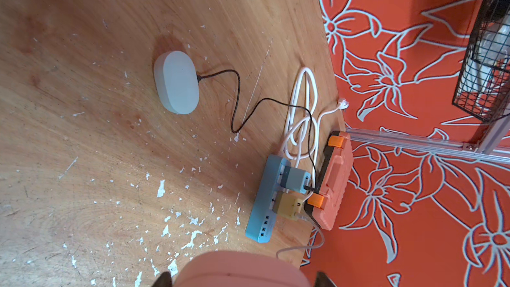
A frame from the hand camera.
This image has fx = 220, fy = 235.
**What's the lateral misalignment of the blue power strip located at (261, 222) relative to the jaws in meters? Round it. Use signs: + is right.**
0.04

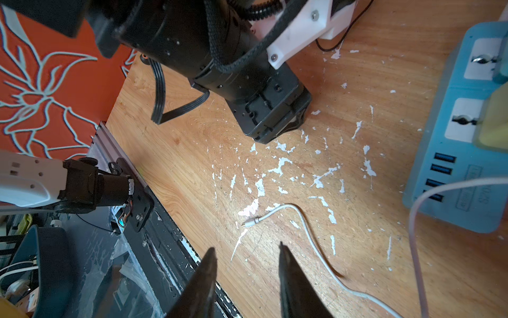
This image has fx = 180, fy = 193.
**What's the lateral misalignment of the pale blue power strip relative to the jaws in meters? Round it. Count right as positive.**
0.16

